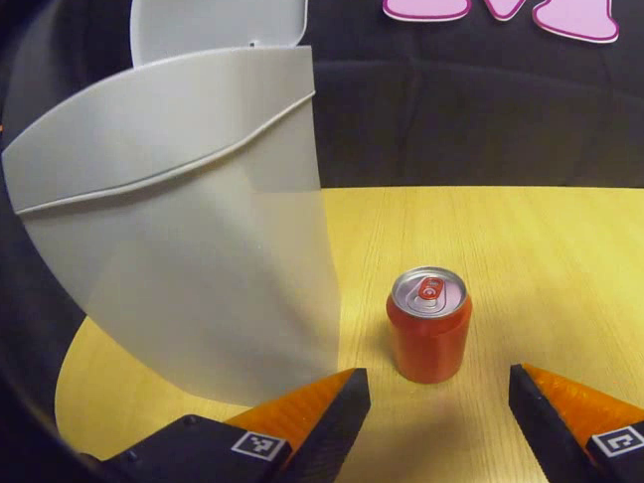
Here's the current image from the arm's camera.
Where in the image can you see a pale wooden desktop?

598,276

